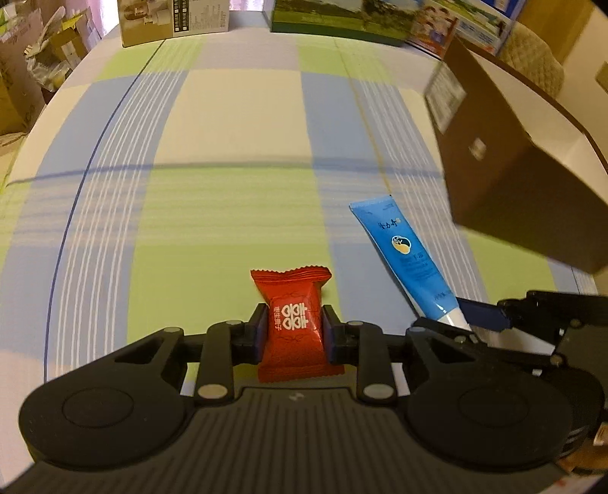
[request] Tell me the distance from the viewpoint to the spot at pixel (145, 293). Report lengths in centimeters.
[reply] approx. 17.4 cm
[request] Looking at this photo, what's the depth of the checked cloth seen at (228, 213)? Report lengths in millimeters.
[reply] approx. 215 mm
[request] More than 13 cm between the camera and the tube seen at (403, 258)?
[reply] yes
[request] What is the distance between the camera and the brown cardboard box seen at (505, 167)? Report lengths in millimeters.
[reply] approx. 175 mm
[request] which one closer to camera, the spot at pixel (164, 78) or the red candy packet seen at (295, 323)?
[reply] the red candy packet seen at (295, 323)
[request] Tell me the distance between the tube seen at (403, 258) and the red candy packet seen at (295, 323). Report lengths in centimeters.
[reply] approx. 11.3 cm
